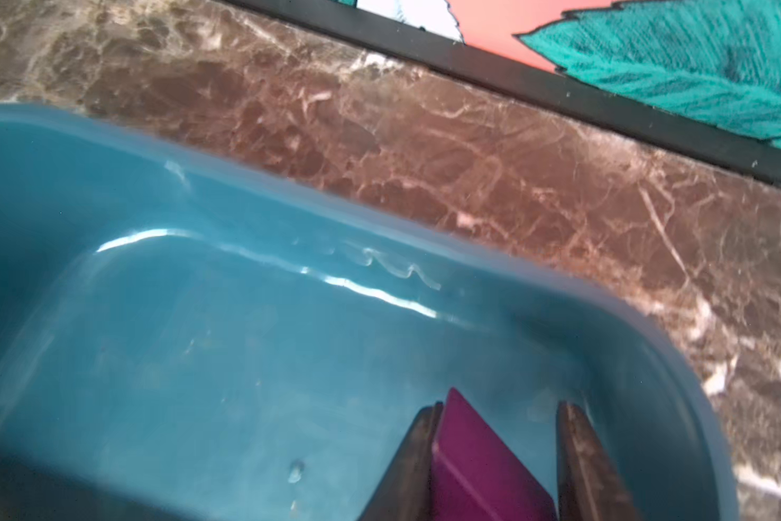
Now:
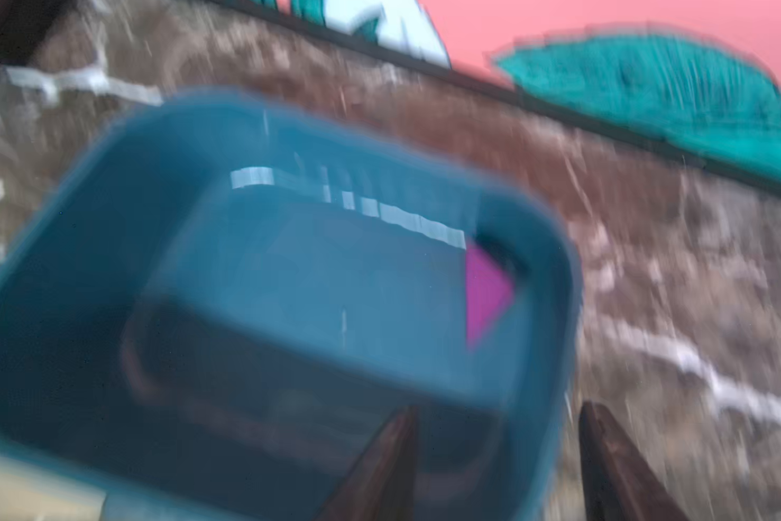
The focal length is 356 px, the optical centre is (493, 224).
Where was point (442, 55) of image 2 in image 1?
[452, 32]
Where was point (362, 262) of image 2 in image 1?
[325, 379]
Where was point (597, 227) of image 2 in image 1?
[698, 304]
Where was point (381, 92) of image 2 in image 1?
[361, 84]
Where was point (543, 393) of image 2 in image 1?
out of view
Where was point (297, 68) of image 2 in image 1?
[233, 51]
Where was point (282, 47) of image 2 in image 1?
[210, 22]
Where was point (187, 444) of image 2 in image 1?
out of view
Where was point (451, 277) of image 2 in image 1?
[472, 400]
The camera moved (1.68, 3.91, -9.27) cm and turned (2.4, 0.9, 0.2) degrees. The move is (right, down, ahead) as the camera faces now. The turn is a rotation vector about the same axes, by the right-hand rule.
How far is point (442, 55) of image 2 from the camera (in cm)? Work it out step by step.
Same point in image 1: (452, 32)
Lens distortion: small, but non-square pixels can throw off triangulation
Depth by eye ~ 31.3 cm
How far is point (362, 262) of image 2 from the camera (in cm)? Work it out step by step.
Same point in image 1: (325, 379)
Lens distortion: small, but non-square pixels can throw off triangulation
Depth by eye ~ 22.7 cm
